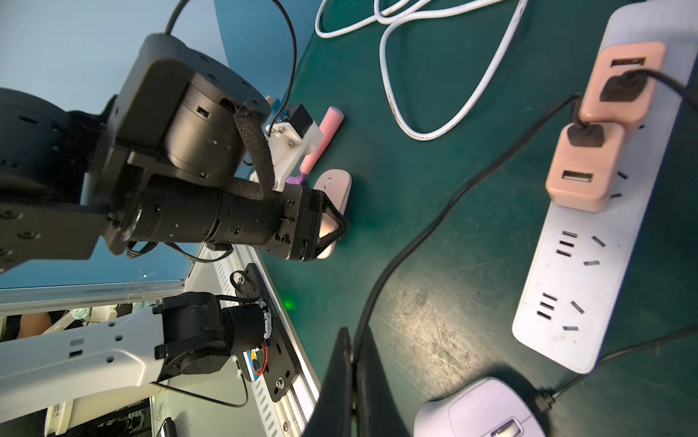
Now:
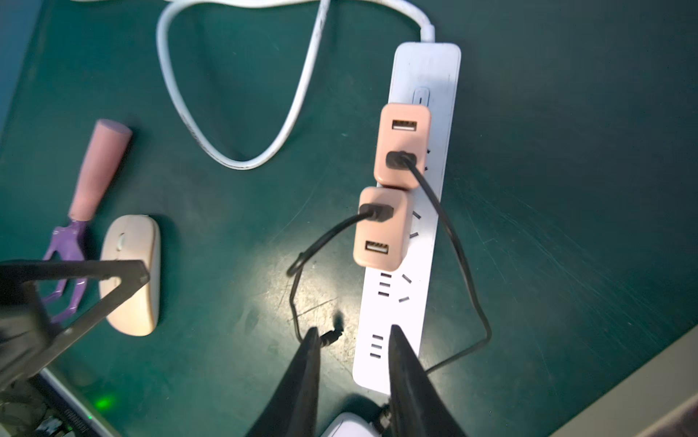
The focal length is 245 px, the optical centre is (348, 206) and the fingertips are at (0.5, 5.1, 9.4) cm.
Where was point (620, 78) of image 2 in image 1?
out of view
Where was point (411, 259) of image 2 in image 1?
[611, 221]
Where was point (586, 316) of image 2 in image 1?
out of view
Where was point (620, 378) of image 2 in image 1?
out of view
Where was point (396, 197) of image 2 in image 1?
[609, 126]
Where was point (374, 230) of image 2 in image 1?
[577, 158]
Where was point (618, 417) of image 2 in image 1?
out of view
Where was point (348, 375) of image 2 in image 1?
[500, 340]
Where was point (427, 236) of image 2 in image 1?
[636, 198]
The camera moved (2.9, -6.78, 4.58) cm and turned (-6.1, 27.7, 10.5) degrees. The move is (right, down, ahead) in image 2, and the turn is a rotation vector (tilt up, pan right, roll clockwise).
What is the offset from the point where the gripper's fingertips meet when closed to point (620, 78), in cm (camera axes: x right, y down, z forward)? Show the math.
In image 1: out of view, so can't triangulate
Depth ~ 16.8 cm
Right of the camera ~ 18.7 cm
Down from the camera ~ -8.1 cm
From the fingertips = (right, down, depth) - fingertips = (18.7, -8.1, 16.8) - (0.5, 5.1, 9.4) = (18.2, -13.2, 7.4) cm
Between the fingers? no
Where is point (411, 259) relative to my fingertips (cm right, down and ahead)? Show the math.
In image 1: (611, 221)
Lens distortion: small
With the camera's turn undone = (611, 221) rotated by (6.1, -27.7, -10.5) degrees = (432, 168)
Parallax in y = 168 - 259 = -91 px
Pixels from centre = 168 - 206 = -38 px
Depth = (focal length * move down - pixels from centre * move ahead) / parallax = (245 * (-6.78) - (-38) * 4.58) / (-91) = (-1661.1 - (-174.04)) / (-91) = -1487.06 / (-91) = 16.3 cm
Right of the camera ~ 4.2 cm
Down from the camera ~ 3.3 cm
From the fingertips = (right, down, depth) - fingertips = (4.2, 3.3, 16.3) - (0.5, 5.1, 9.4) = (3.7, -1.8, 6.9) cm
Between the fingers? no
